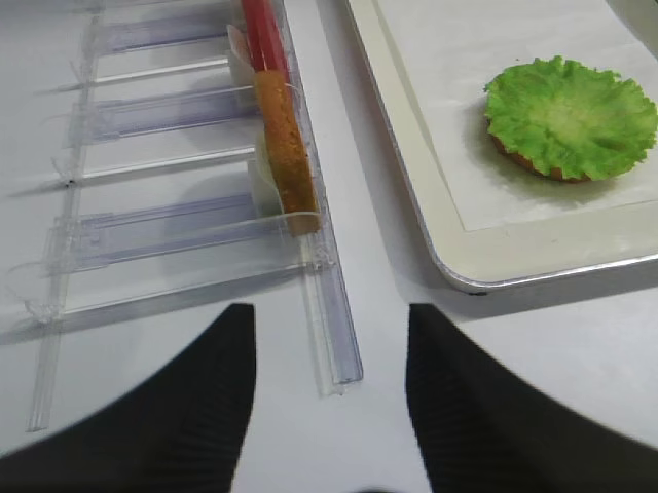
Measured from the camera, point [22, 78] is 17.2 inches away.
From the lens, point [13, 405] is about 11.0 inches away.
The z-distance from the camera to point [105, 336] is 11.8 inches.
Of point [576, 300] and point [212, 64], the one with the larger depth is point [212, 64].
